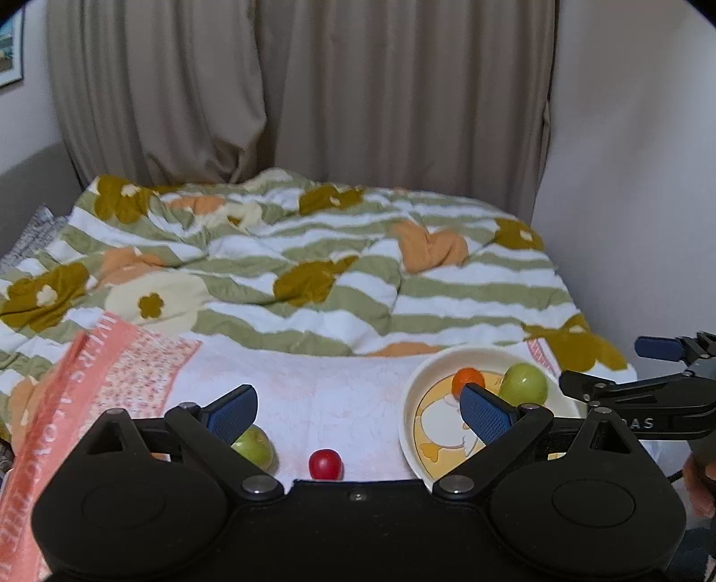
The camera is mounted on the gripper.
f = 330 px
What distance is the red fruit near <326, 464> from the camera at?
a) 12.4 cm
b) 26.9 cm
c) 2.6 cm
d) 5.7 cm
b)

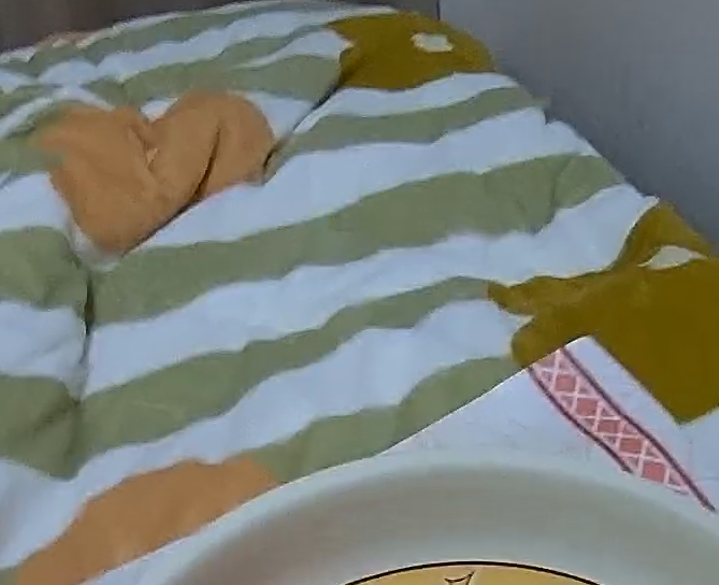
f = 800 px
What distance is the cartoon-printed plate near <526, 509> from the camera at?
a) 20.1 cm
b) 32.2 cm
a)

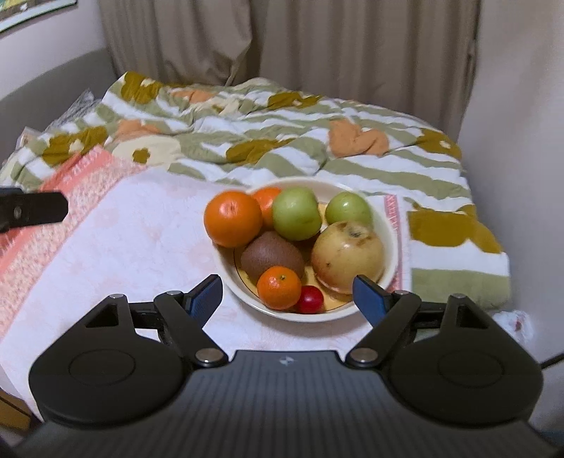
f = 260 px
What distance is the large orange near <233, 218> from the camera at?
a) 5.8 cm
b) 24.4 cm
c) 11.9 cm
b)

